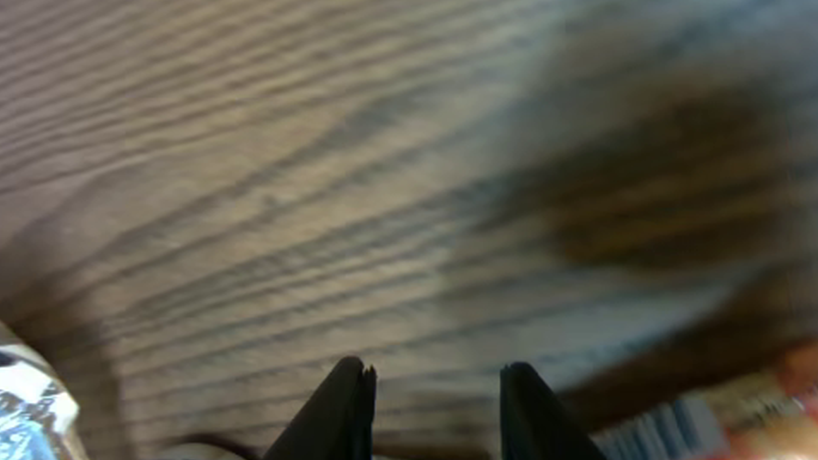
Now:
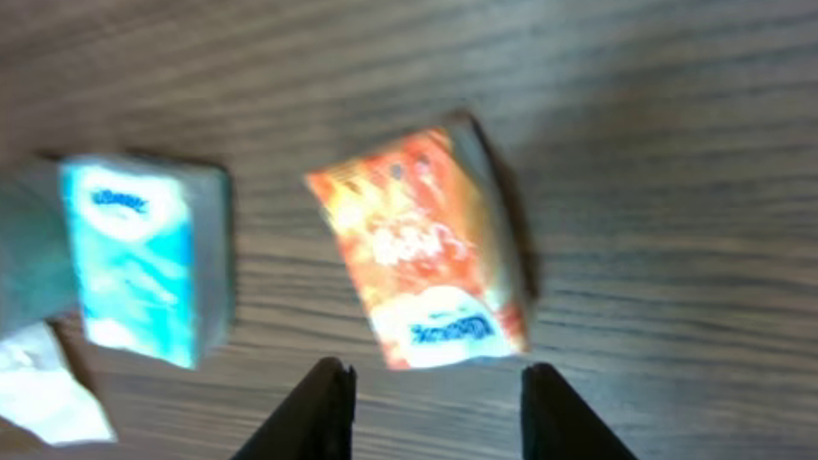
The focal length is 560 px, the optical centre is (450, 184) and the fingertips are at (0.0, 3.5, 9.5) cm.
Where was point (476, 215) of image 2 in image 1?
out of view
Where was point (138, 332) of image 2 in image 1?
out of view
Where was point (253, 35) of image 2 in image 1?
[527, 273]
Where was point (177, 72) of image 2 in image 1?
[411, 330]
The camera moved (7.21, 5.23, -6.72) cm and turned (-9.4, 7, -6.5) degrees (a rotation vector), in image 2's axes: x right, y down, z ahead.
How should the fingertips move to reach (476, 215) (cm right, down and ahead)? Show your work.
Match in image 1: out of view, so can't triangulate
Estimated depth ≈ 16.7 cm
Right of the camera = (x − centre x) × depth ÷ focal length = (476 − 450) × 16.7 ÷ 560 = 0.8 cm
Down from the camera = (y − centre y) × depth ÷ focal length = (215 − 184) × 16.7 ÷ 560 = 0.9 cm
Offset = (right, down, depth) − fingertips = (0.8, 0.9, 16.7) − (0.0, 3.5, 9.5) = (0.8, -2.6, 7.2) cm
Between the fingers? no
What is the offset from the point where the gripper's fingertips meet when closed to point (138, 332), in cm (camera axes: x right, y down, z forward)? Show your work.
Match in image 1: out of view, so can't triangulate
Estimated depth ≈ 21.0 cm
Right of the camera = (x − centre x) × depth ÷ focal length = (138 − 450) × 21.0 ÷ 560 = -11.7 cm
Down from the camera = (y − centre y) × depth ÷ focal length = (332 − 184) × 21.0 ÷ 560 = 5.5 cm
Offset = (right, down, depth) − fingertips = (-11.7, 5.5, 21.0) − (0.0, 3.5, 9.5) = (-11.7, 2.0, 11.5) cm
Between the fingers? no
